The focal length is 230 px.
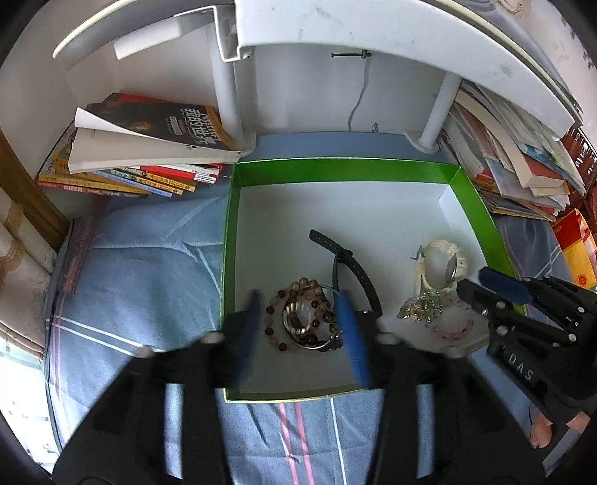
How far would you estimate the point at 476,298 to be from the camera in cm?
12.6

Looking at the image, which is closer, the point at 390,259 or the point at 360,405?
the point at 360,405

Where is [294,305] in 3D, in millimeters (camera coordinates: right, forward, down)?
(-3, 207, 64)

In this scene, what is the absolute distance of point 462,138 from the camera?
0.303 metres

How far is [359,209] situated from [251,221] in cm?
13.0

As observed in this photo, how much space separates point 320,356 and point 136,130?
316mm

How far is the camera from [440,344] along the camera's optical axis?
0.620 ft

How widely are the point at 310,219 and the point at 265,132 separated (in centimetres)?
22.8

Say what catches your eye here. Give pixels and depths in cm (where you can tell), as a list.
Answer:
- beaded bracelets [302, 317]
- black watch [355, 269]: 22.1 cm
- green-walled box [343, 166]: 22.9 cm

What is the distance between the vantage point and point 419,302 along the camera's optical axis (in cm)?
20.3

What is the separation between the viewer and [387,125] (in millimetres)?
401

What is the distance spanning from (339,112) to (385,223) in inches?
9.44

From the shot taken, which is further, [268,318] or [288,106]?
[288,106]

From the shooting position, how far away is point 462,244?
9.58 inches

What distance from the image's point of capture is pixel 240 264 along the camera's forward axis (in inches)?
8.07

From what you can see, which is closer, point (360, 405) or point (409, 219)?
point (360, 405)

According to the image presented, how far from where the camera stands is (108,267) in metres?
0.224

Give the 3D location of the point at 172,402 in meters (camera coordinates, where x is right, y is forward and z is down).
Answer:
(-0.120, 0.152, 0.158)
